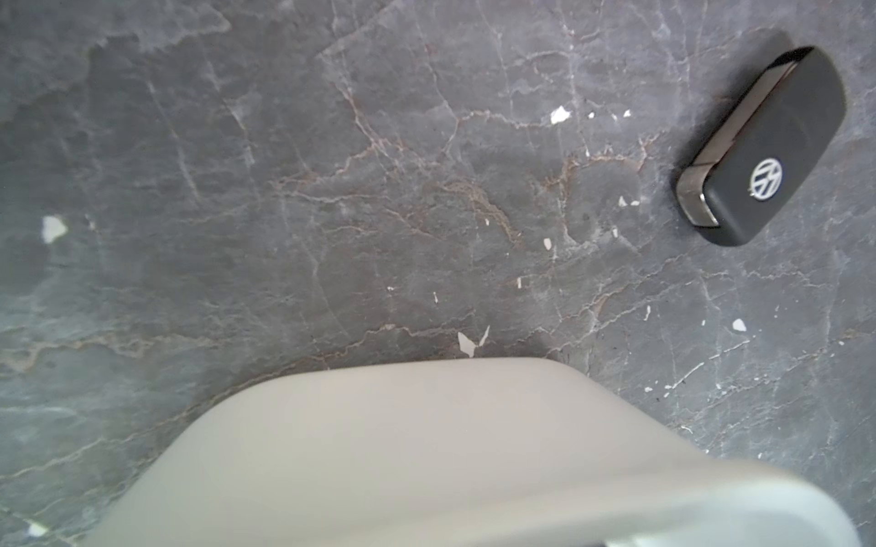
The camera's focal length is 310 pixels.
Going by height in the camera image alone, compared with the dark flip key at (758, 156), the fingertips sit lower.
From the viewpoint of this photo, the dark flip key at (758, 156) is 4 in away.
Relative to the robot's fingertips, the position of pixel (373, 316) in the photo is higher.
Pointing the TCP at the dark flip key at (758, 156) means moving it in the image up.
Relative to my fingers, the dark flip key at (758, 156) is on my right.
